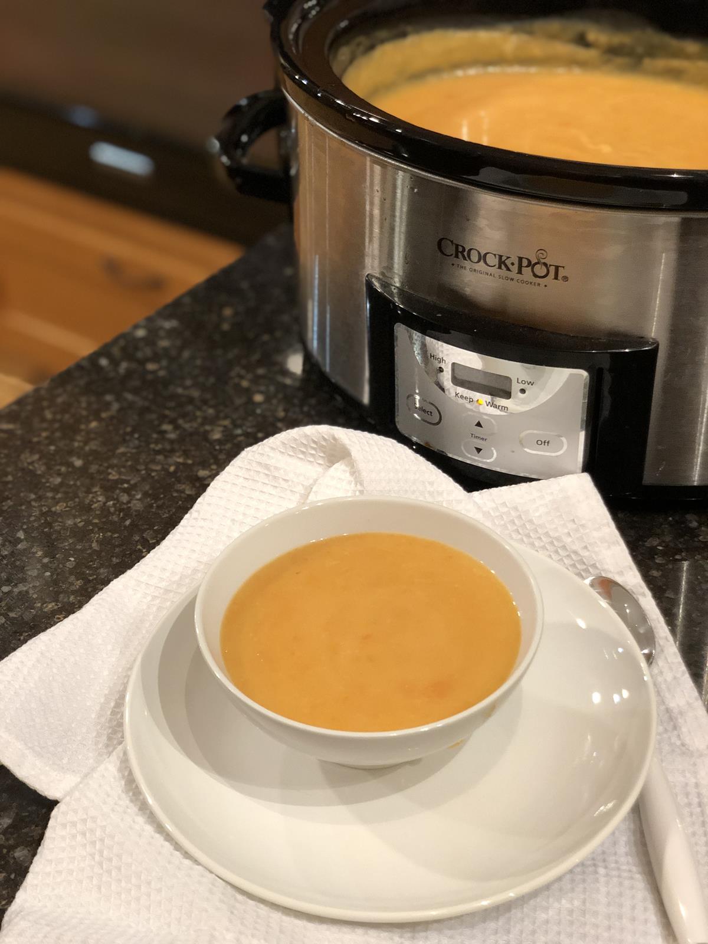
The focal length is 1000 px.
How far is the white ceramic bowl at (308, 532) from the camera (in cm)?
52.4
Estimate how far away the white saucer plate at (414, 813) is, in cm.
49.7
